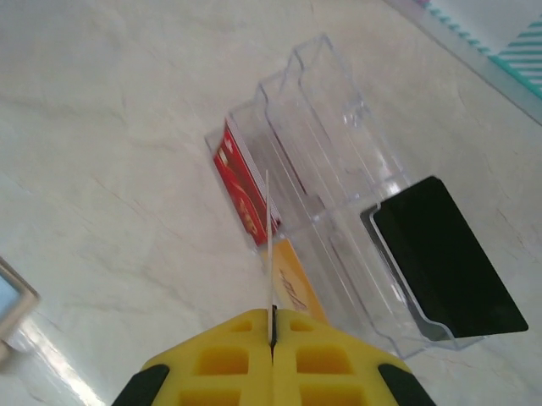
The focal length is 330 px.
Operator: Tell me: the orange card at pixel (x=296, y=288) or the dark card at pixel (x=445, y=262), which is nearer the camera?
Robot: dark card
